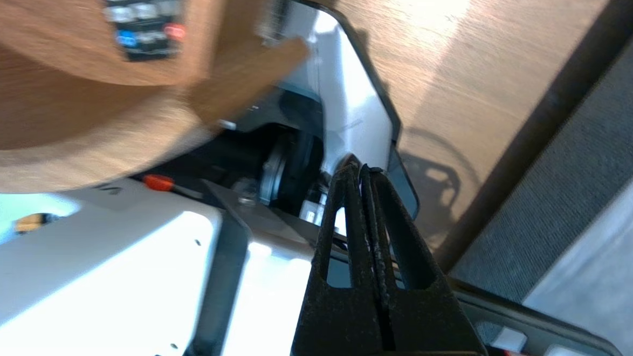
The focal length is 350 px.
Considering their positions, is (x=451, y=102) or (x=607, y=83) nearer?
(x=607, y=83)

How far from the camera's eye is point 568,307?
1.306ft

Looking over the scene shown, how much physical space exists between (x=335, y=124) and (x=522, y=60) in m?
0.394

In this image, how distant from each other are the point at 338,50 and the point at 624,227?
14.79 inches

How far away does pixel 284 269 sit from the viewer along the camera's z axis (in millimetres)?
239

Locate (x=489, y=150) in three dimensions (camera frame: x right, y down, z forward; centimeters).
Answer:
(35.1, -5.5, 70.5)

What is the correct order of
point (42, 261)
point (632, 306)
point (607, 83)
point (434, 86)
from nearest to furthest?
point (42, 261) → point (632, 306) → point (607, 83) → point (434, 86)

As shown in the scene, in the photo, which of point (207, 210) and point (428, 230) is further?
point (428, 230)

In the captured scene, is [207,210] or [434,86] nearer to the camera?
[207,210]

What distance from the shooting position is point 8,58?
0.214 m

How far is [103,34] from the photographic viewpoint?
7.72 inches

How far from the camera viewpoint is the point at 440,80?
667 mm

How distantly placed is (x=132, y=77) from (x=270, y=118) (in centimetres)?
31.5

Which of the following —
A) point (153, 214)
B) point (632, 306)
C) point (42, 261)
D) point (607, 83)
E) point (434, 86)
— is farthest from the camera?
point (434, 86)

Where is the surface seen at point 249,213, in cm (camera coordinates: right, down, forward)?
(-5.1, 2.7, 26.6)

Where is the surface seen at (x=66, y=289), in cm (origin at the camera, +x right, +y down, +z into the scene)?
(-11.5, 5.1, 15.7)

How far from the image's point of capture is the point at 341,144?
49.6cm

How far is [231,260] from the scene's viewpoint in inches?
10.01

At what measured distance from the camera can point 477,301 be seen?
254 mm

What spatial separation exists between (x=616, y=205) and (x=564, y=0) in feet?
1.259

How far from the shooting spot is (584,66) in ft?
1.982

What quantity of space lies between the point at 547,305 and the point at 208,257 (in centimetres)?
41.8

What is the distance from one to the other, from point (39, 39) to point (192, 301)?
0.206m
